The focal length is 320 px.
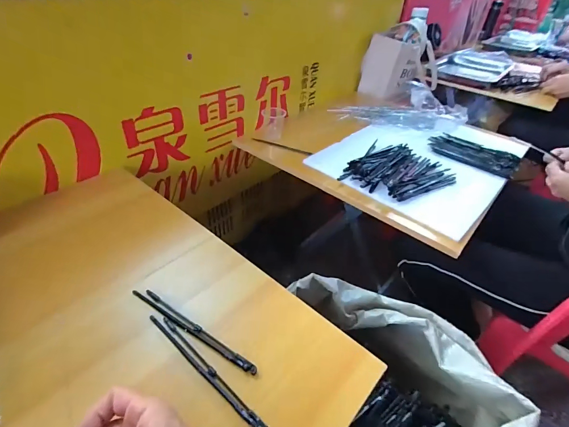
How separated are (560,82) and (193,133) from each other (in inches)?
47.12

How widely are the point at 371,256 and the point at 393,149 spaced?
35.4cm

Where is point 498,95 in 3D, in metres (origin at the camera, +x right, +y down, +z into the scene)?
(0.727, -0.400, 1.095)

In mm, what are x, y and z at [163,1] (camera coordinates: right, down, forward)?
(-219, -383, 582)

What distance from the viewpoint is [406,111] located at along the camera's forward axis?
38.63 inches

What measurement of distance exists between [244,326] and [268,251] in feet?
2.61

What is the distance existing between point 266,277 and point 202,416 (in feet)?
0.59

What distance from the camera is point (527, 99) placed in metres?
1.13

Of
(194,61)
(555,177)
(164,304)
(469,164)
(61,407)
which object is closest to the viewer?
(61,407)

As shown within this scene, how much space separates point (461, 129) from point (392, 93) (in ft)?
1.13

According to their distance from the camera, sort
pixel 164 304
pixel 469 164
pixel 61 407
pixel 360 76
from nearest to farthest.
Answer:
pixel 61 407, pixel 164 304, pixel 469 164, pixel 360 76

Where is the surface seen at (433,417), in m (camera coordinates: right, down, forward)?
(0.208, 0.284, 0.449)

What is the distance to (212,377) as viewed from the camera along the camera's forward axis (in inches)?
13.11

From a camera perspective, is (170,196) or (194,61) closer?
(194,61)

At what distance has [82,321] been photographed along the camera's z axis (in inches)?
14.86

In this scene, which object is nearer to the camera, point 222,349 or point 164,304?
point 222,349

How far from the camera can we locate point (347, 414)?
317mm

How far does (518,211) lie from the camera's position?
0.68m

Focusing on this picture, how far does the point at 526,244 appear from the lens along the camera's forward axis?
66.4 centimetres

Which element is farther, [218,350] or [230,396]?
[218,350]

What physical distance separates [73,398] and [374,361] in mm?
304

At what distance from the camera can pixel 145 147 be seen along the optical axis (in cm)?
67.1

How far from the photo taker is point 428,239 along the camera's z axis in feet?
1.94
